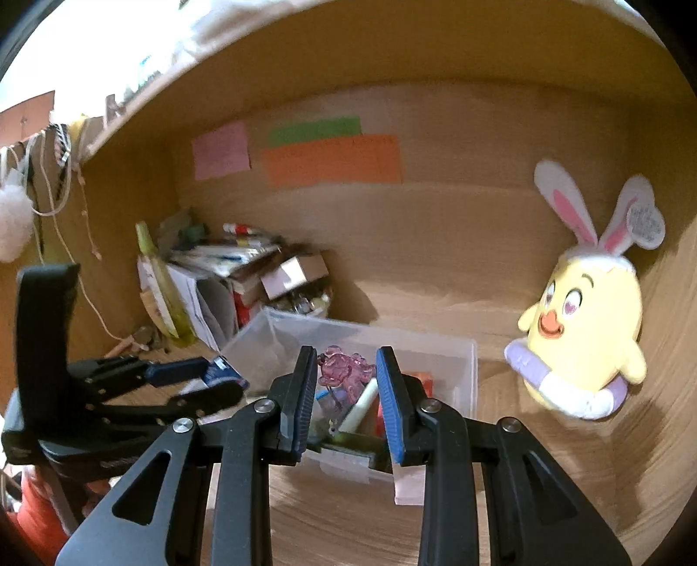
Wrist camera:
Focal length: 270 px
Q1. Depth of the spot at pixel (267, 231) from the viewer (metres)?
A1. roughly 0.434 m

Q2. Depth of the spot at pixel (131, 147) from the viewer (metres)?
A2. roughly 0.338 m

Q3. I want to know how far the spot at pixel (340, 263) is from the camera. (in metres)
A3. roughly 0.408 m

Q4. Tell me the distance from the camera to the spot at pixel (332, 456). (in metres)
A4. roughly 0.183 m

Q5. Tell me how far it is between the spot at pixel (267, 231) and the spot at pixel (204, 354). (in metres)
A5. roughly 0.228 m

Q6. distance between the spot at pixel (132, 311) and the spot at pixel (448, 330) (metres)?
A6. roughly 0.582 m

